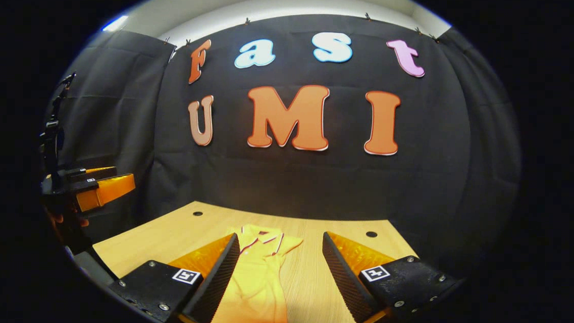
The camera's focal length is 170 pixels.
the point at (x=315, y=133) camera depth: 649 millimetres
depth reading for the point at (x=367, y=120): 596 millimetres
distance between the point at (x=346, y=212) and the point at (x=224, y=258): 710 millimetres
distant one of the point at (x=223, y=146), the point at (x=224, y=258): the point at (x=223, y=146)
the point at (x=311, y=265) range from camera: 384 millimetres
